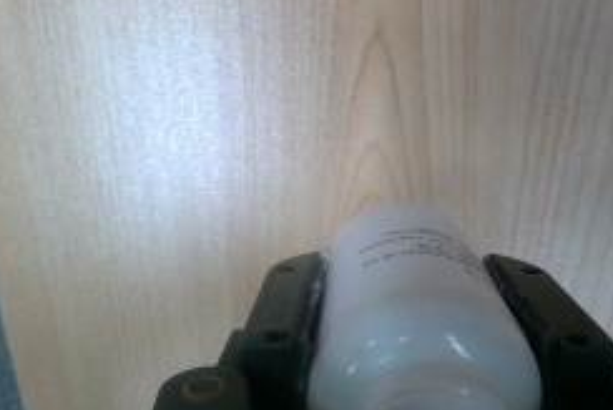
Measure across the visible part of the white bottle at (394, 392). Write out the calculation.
Real size: about 3.1 cm
Opposite edges: (310, 392), (538, 392)
Size in pixels = 538 - 310 = 228 px
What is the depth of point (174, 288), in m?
0.180
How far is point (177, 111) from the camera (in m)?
0.160
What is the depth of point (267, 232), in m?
0.173
